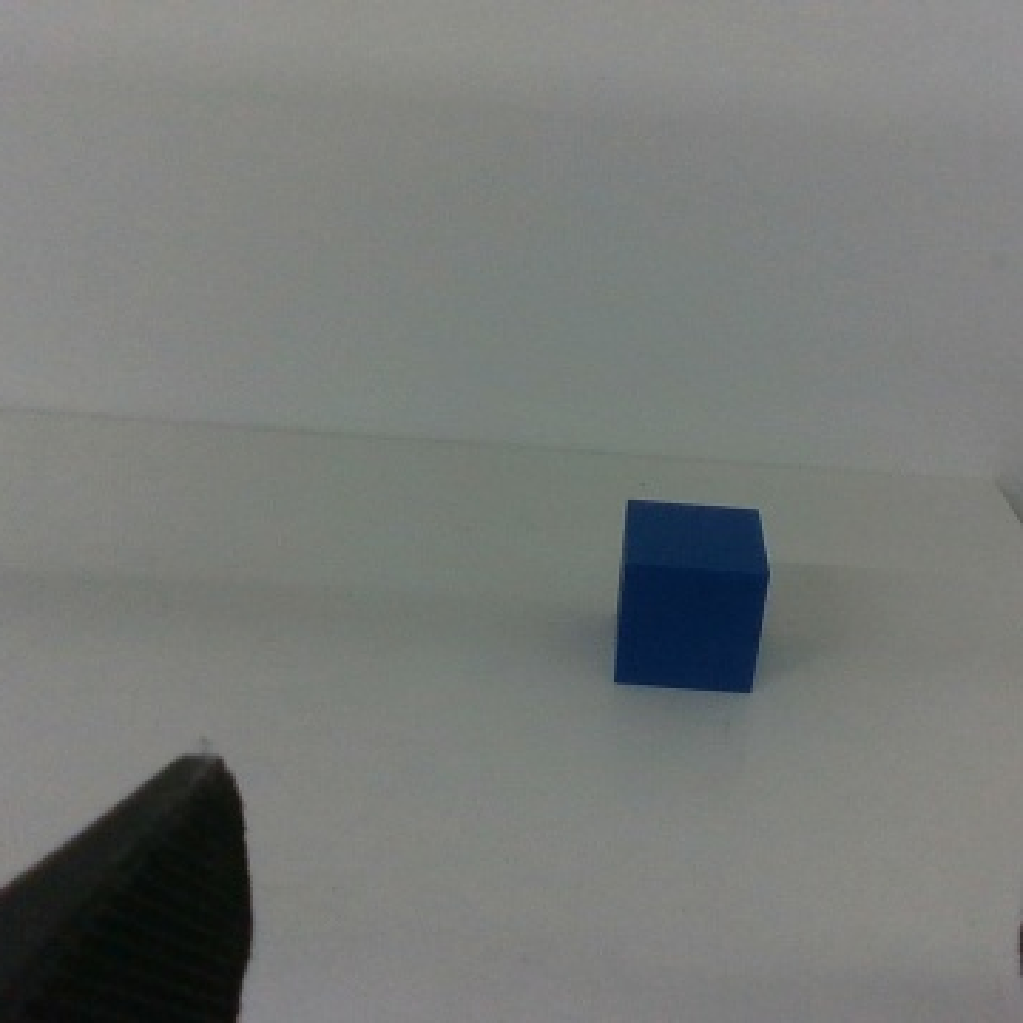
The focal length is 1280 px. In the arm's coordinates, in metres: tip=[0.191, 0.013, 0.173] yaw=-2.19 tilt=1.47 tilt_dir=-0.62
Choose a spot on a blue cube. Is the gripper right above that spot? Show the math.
Blue cube: at (691, 595)
Spot straight below the gripper: below the image
Offset right in the image ≈ 0.045 m
Offset up in the image ≈ 0.291 m
Image right, in the arm's axes = (cos(yaw), sin(yaw)) = (cos(-2.19), sin(-2.19)) = (-0.580, -0.814)
Image up, in the arm's axes = (-sin(yaw), cos(yaw)) = (0.814, -0.580)
Move = offset right × image right + offset up × image up = 0.045 × (-0.580, -0.814) + 0.291 × (0.814, -0.580) = (0.211, -0.205) m
Target = tip + move = (0.191, 0.013) + (0.211, -0.205) = (0.402, -0.192) m
Distance to move = √(0.211² + (-0.205)²) = 0.294 m
Lined up (within 0.02 m)? 0.294 ≥ 0.02, so no
